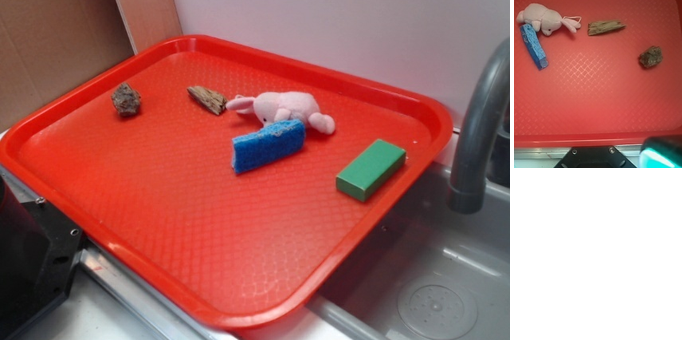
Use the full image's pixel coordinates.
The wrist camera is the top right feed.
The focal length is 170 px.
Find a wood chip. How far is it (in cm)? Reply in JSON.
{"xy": [605, 27], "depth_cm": 30.3}
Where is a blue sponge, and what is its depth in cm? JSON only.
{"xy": [533, 46], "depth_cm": 29.1}
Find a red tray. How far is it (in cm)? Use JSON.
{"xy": [577, 105], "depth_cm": 30.4}
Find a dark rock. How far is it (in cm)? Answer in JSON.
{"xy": [650, 57], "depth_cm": 29.8}
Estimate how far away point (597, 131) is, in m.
0.301
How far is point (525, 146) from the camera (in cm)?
28.2
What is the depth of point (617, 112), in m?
0.304
